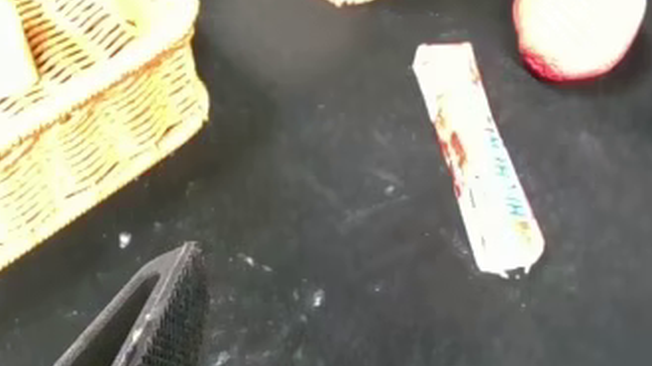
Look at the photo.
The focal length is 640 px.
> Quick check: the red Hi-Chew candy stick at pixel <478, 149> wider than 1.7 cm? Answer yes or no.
Yes
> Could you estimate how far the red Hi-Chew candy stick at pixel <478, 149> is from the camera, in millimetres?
311 mm
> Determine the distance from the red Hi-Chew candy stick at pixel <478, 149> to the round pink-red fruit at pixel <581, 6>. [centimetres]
8.9 cm
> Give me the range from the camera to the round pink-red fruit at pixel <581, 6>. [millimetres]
316 mm
